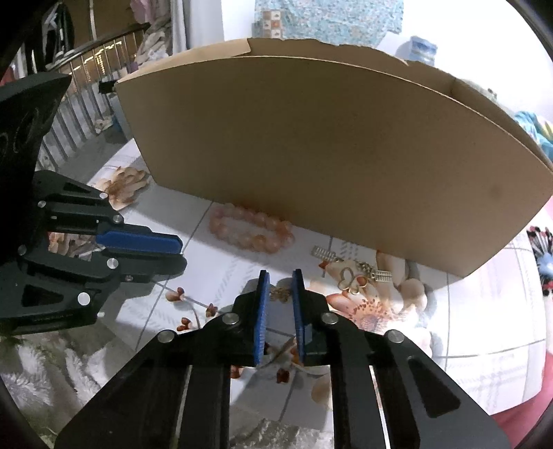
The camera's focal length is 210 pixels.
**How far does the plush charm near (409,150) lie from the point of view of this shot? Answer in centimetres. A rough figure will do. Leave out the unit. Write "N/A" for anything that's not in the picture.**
N/A

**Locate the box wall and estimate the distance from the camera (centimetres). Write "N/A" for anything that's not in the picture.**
(328,154), 9 cm

